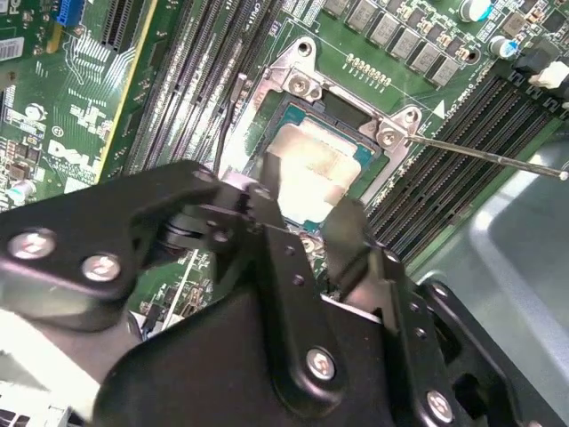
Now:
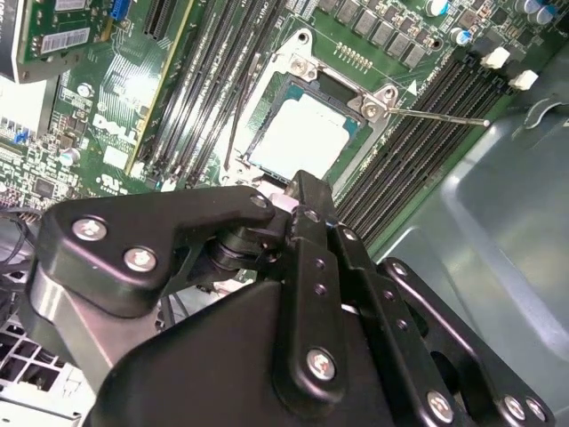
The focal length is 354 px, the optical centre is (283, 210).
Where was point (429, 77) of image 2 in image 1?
[461, 97]
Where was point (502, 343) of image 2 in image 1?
out of view
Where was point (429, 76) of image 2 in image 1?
[461, 96]
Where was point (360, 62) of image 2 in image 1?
[376, 79]
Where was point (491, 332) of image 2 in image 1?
out of view
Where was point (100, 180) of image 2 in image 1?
hidden
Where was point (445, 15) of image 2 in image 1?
[486, 20]
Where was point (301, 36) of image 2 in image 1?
[302, 47]
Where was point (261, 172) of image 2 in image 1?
hidden
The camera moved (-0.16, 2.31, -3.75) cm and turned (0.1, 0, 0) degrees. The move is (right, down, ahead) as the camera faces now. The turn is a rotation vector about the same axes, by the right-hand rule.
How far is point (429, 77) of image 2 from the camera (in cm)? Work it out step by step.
In image 1: (461, 97)
Lens distortion: small
Corrected for the turn = (461, 97) rotated by (-0.1, 0, 0) degrees = (461, 98)
Shift in x = 461 - 429 = 32 px
Pixels from centre = 461 - 283 = 178 px
Depth = (focal length * move right - pixels from centre * move ahead) / shift = (354 * (-0.16) - 178 * (-3.75)) / 32 = (-56.64 - (-667.5)) / 32 = 610.86 / 32 = 19.1 cm
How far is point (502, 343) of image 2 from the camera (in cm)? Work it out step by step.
In image 1: out of view, so can't triangulate
Depth by eye ~ 14.4 cm
